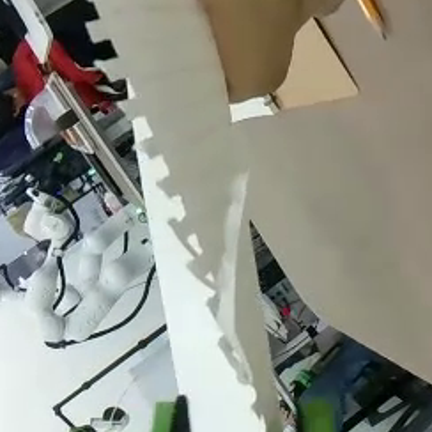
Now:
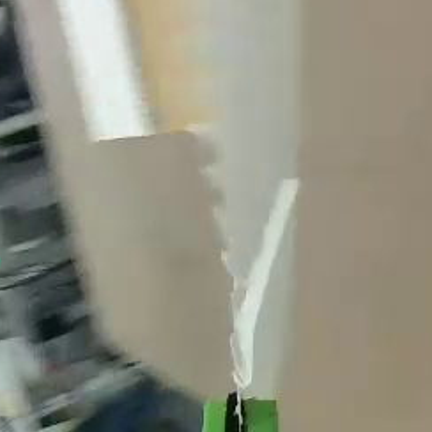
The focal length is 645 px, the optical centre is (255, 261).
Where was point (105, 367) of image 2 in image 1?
hidden
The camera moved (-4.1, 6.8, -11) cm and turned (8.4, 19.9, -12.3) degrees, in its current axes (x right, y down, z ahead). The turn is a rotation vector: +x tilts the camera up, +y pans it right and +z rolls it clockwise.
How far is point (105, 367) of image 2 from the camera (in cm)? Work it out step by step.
Match in image 1: hidden, so can't triangulate
Depth ≈ 295.6 cm
